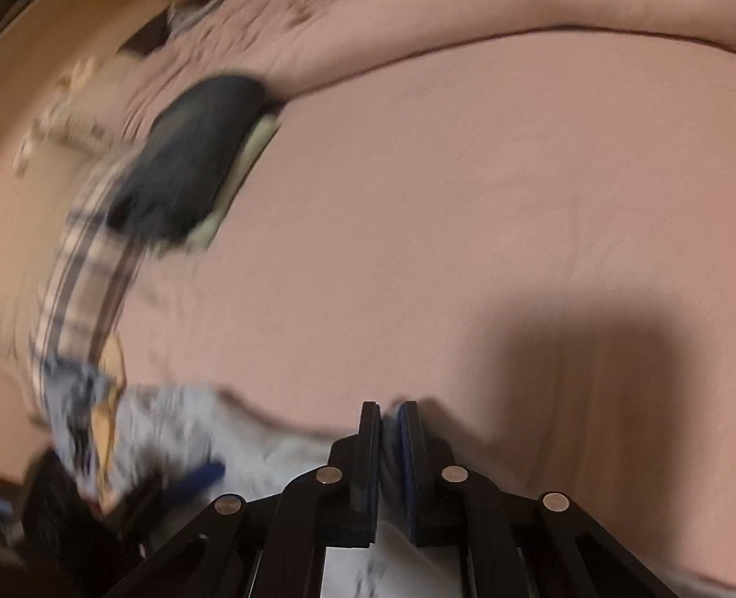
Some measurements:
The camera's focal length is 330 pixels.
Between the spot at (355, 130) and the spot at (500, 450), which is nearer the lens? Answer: the spot at (500, 450)
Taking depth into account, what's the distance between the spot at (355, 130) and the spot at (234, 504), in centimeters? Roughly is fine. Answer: 27 cm
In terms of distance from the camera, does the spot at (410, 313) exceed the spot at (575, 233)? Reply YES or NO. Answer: YES
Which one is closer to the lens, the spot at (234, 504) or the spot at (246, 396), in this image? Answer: the spot at (234, 504)
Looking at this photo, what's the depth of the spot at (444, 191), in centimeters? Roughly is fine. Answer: 17 cm
